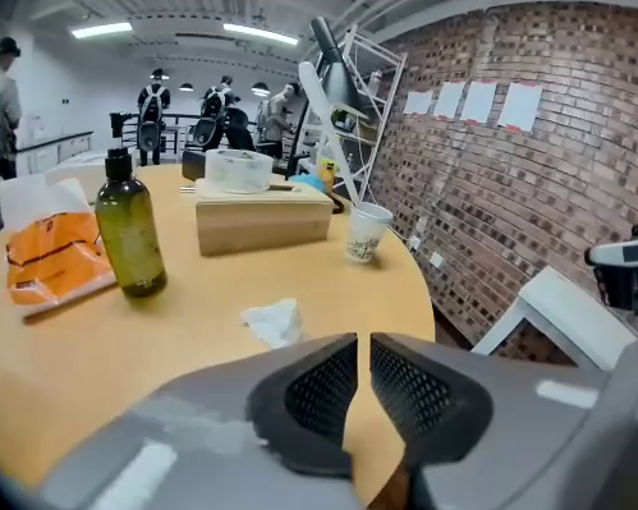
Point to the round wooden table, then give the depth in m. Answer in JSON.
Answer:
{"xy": [197, 338], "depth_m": 0.182}

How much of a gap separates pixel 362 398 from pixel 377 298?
5.84 inches

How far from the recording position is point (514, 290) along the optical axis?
712mm

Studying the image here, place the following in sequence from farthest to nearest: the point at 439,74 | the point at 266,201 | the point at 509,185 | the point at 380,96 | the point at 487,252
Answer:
the point at 380,96
the point at 439,74
the point at 487,252
the point at 509,185
the point at 266,201

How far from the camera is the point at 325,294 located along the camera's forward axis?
0.889 ft

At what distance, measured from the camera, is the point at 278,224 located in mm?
326

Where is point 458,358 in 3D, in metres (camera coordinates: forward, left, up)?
(0.064, -0.056, -0.046)

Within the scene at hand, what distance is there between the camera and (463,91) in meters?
0.827

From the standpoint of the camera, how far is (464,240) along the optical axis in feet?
3.297

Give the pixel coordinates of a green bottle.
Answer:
(132,242)

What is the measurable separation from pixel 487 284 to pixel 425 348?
1220 mm

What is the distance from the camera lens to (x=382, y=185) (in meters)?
1.780

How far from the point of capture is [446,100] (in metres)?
0.973

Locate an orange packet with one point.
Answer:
(58, 261)

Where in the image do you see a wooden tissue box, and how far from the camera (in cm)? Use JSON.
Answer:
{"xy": [262, 217], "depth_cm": 30.7}

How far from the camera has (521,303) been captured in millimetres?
345

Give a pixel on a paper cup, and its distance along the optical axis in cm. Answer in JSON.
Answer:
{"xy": [366, 231], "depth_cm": 31.0}

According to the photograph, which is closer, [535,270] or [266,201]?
[266,201]

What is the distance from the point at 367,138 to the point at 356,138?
0.138 metres

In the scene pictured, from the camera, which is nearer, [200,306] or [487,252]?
[200,306]

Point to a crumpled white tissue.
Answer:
(276, 318)

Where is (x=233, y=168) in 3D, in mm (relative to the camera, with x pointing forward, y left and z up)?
(276, 135, 129)

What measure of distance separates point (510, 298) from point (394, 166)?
144.3 centimetres
